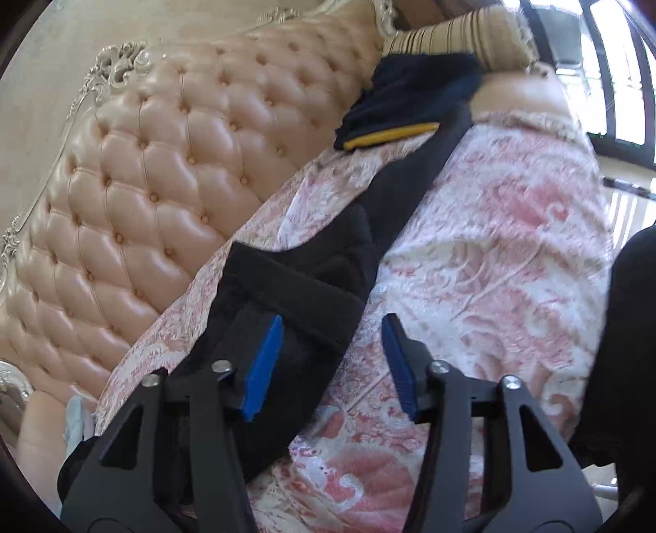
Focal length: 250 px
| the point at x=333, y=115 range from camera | 70.3 centimetres. |
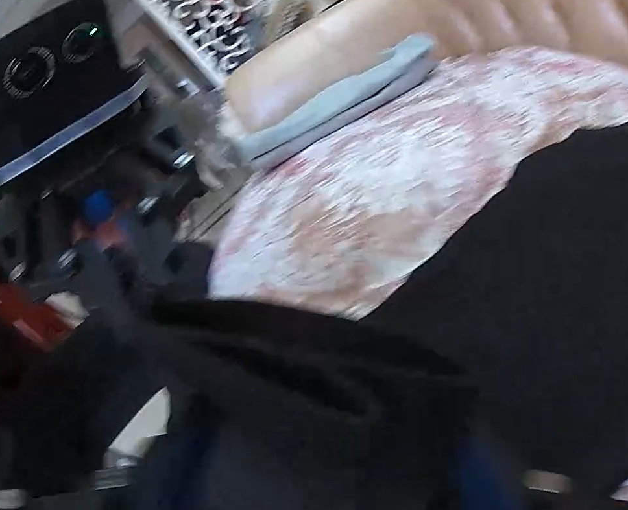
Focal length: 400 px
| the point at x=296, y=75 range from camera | 79.5 centimetres. |
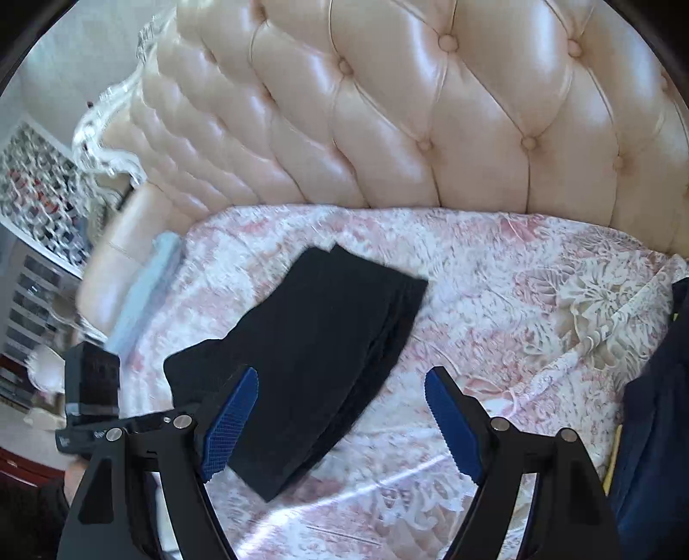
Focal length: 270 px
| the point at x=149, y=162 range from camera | 58.8 centimetres. |
